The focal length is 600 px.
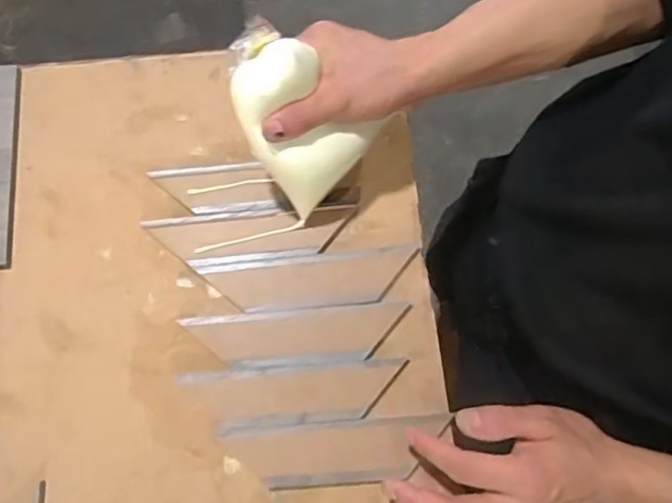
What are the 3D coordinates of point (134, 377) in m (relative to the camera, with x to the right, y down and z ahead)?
(-0.166, 0.104, 0.480)

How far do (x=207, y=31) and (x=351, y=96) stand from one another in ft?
4.41

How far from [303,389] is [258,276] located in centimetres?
10.0

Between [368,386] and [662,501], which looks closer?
[662,501]

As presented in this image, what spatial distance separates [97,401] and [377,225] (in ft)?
0.90

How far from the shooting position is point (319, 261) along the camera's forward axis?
50.3cm

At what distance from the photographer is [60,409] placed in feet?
1.54

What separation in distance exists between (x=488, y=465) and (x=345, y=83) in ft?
0.93

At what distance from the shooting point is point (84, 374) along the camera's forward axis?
478 millimetres

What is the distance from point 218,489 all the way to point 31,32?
4.891 ft

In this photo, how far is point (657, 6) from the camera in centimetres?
40.5

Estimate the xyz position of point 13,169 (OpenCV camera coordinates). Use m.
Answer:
(-0.287, -0.073, 0.514)

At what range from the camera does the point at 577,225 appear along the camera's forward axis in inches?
15.54

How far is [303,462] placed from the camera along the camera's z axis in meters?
0.46

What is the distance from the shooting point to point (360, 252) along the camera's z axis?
0.51 m

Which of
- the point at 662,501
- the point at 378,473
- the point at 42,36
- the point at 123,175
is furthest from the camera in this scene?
the point at 42,36

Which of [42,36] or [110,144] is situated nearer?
[110,144]

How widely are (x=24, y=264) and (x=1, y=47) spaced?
1.31 meters

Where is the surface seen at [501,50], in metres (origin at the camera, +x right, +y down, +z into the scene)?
(0.117, -0.143, 0.432)

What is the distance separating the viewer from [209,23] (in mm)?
1631

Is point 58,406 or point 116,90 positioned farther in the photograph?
point 116,90

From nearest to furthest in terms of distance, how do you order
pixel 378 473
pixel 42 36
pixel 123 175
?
pixel 378 473 < pixel 123 175 < pixel 42 36

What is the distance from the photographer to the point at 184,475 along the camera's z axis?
458 millimetres
